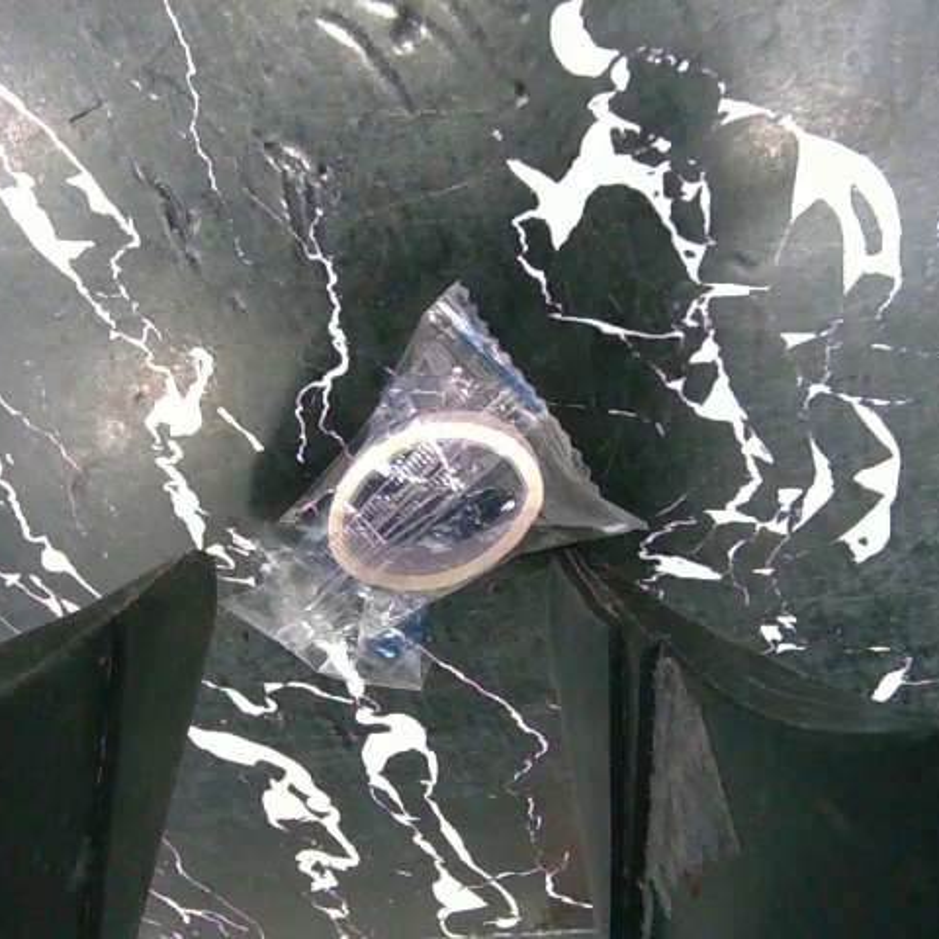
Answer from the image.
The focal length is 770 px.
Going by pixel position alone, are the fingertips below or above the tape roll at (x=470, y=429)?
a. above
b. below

b

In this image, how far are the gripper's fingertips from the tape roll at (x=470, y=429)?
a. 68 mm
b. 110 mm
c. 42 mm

c

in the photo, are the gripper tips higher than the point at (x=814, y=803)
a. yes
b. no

a

